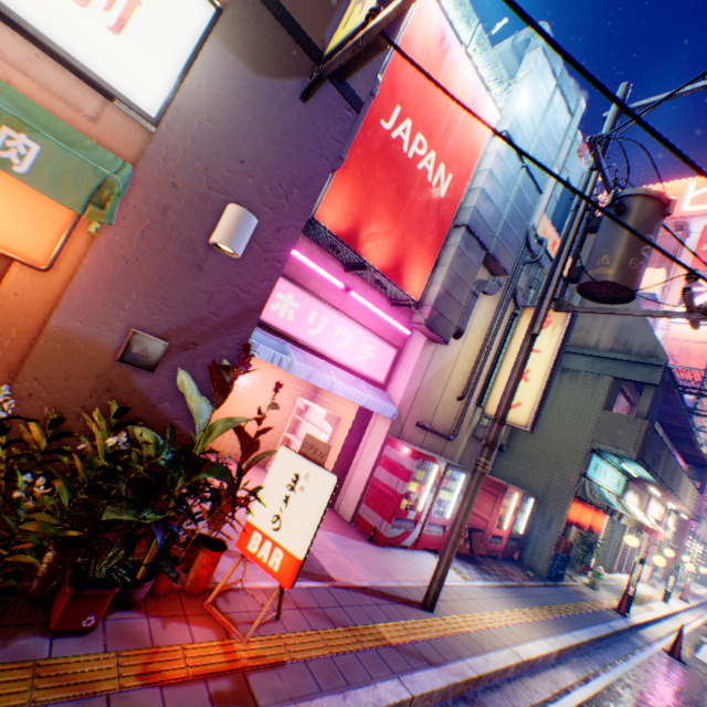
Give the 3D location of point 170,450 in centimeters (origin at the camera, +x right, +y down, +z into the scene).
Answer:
(-166, 88, 322)

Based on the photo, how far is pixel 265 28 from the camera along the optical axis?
3.53m

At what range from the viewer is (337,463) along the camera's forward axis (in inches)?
323

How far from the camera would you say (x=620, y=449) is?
34.4 ft

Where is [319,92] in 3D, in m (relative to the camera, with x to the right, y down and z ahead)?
(-0.38, -2.93, 3.96)

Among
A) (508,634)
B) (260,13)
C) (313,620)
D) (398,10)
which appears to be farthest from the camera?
(508,634)

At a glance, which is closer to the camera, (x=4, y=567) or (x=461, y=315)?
(x=4, y=567)

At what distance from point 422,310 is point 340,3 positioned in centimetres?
511

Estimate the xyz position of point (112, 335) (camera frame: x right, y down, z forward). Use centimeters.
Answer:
(-217, -16, 317)

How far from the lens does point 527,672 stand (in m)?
5.36

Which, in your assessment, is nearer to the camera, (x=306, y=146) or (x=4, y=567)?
(x=4, y=567)

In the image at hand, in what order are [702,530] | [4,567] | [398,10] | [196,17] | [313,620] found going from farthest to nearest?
[702,530] → [313,620] → [196,17] → [398,10] → [4,567]

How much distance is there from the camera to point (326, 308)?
279 inches

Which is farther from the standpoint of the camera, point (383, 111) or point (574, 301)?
point (574, 301)

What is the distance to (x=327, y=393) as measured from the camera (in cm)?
936

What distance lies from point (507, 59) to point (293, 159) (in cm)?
957

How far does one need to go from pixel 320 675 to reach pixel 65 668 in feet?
6.86

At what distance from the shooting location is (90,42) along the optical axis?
2865mm

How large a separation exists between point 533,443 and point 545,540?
2978 mm

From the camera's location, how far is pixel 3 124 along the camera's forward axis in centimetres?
208

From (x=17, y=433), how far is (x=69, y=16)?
3.34 metres

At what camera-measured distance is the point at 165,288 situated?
3.36 meters

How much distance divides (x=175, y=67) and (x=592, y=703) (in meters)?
9.71
